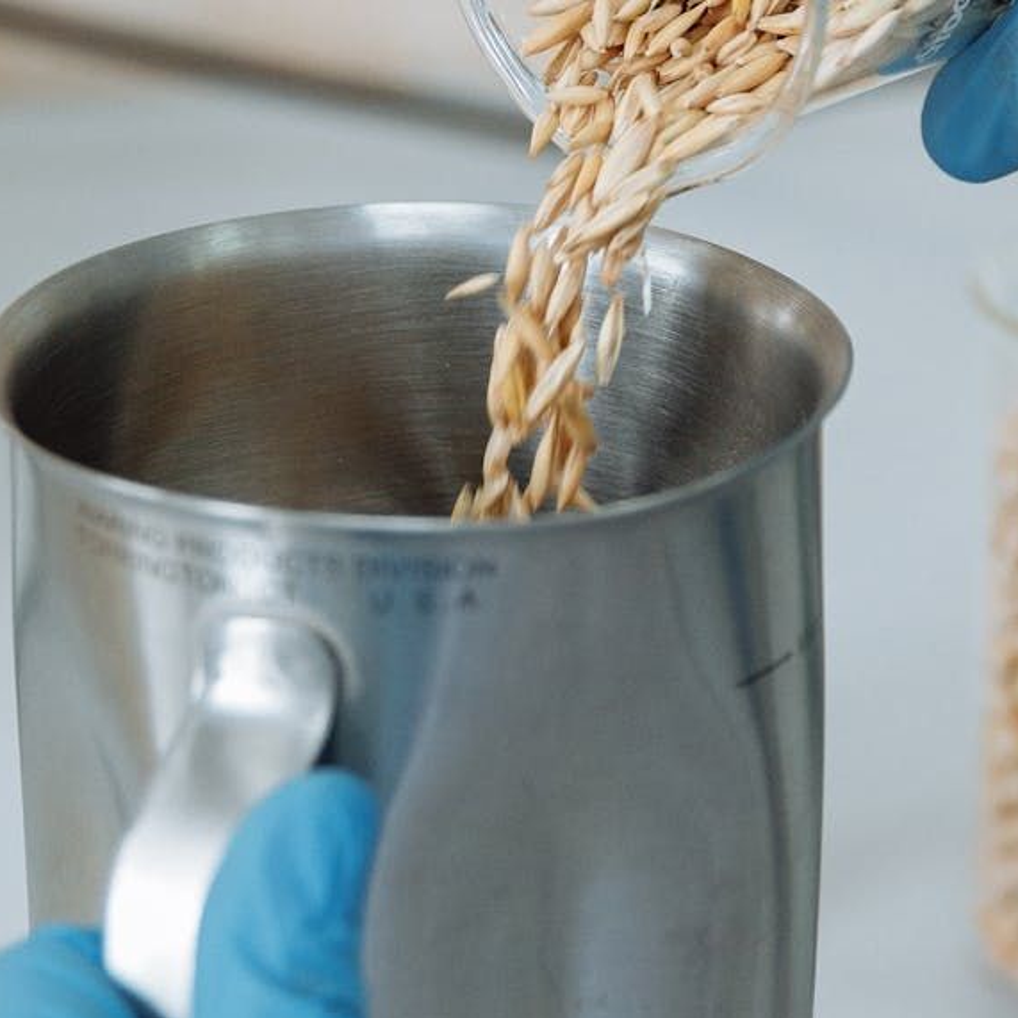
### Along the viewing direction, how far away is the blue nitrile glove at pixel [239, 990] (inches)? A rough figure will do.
17 in.

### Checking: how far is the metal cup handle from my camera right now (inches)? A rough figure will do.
17 in.

